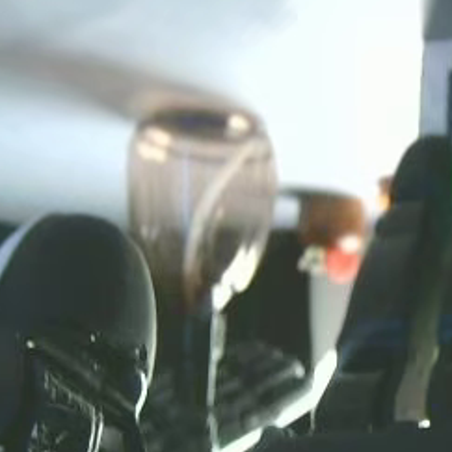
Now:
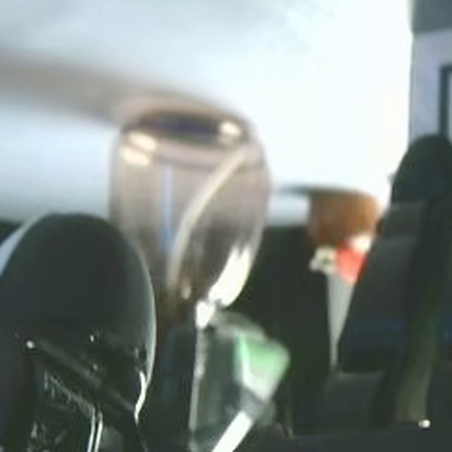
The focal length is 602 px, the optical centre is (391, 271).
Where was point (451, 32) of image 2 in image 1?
out of view
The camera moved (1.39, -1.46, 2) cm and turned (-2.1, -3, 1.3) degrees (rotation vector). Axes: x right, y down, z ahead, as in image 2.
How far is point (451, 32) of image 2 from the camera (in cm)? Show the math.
In image 1: out of view, so can't triangulate
Depth by eye ≈ 19.1 cm
